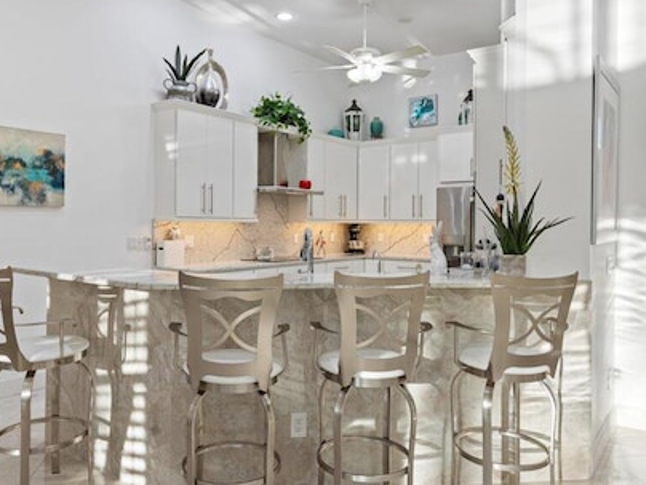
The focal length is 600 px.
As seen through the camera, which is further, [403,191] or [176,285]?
[403,191]

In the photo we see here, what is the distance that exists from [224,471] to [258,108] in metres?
4.29

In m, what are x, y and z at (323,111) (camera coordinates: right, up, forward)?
(0.00, 1.74, 7.87)

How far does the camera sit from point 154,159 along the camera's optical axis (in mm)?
5589

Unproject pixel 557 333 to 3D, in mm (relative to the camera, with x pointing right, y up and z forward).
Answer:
(1055, -410, 2744)

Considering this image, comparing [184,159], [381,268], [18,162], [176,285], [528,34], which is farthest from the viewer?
[381,268]

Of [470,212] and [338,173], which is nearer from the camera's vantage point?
[470,212]

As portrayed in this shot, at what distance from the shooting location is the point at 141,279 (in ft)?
9.77

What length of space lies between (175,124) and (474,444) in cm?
382

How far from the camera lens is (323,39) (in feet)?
22.7

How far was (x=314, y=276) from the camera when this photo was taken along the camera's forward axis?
3.14 meters

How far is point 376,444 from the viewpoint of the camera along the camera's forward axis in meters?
3.09

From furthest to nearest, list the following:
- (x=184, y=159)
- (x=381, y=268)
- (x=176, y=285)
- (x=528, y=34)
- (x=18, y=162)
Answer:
(x=381, y=268) → (x=184, y=159) → (x=18, y=162) → (x=528, y=34) → (x=176, y=285)

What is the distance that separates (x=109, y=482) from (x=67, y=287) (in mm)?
1104

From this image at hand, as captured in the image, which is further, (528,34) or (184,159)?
(184,159)

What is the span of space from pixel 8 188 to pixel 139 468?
2592 mm

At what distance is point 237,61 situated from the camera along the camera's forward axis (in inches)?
256

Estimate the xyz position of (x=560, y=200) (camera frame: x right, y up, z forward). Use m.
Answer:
(1.30, 0.23, 3.32)

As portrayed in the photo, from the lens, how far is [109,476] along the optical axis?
10.4ft

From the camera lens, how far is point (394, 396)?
314 cm

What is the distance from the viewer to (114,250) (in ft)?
17.3

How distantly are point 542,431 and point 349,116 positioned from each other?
17.8 feet

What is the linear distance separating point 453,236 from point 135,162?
130 inches
